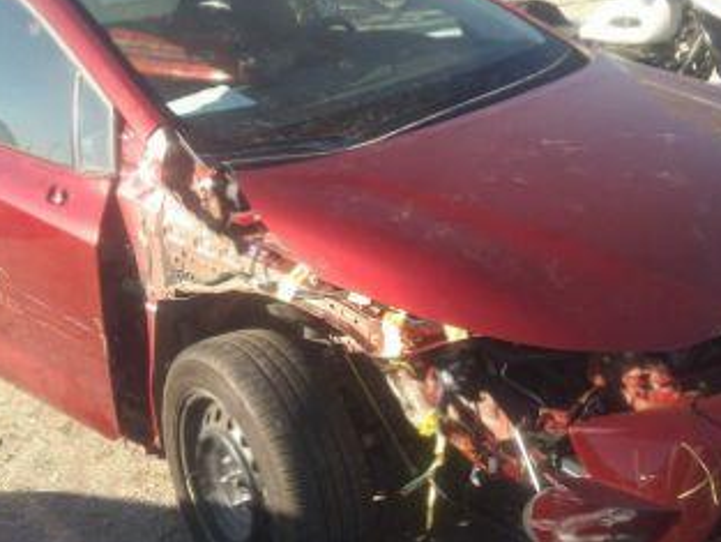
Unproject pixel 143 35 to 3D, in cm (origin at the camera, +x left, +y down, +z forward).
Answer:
(61, -66, 304)

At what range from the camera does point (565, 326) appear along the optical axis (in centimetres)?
213

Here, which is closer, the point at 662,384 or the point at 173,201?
the point at 662,384

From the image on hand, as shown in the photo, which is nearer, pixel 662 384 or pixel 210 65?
pixel 662 384

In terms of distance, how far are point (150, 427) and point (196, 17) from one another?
1.22 meters

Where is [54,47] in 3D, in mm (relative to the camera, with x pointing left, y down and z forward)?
(854, -621, 2990)

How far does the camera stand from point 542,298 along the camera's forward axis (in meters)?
2.19

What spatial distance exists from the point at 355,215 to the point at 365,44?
1.04 metres

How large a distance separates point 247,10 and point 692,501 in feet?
6.63

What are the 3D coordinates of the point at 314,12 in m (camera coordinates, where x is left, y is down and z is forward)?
(0.15, -0.81, 3.39)

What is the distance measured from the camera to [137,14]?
3.12 m

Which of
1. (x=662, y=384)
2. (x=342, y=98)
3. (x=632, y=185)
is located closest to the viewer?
(x=662, y=384)

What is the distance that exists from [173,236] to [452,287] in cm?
78

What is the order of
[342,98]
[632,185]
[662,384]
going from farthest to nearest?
[342,98]
[632,185]
[662,384]

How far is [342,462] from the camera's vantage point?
247 centimetres

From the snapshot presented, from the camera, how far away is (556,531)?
82.1 inches

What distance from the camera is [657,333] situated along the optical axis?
6.96 ft

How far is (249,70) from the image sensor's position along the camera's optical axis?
122 inches

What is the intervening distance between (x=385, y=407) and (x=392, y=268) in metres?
0.45

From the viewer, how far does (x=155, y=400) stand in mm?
2921

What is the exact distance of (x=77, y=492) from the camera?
341cm

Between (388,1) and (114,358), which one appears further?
(388,1)

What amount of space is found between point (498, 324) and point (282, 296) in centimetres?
54
